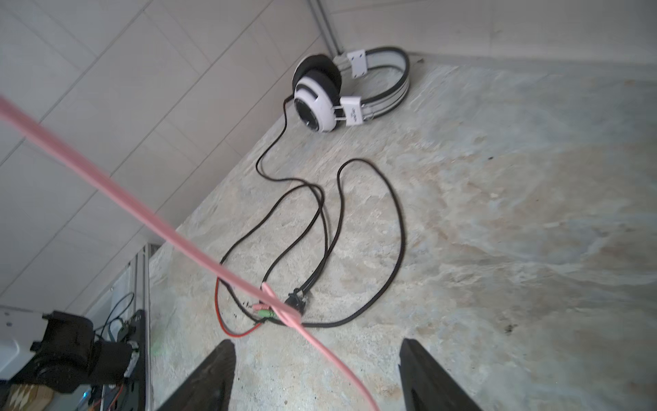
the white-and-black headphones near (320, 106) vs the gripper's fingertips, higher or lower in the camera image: higher
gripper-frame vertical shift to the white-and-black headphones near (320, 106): 7 cm up
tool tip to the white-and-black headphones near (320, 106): 38 cm
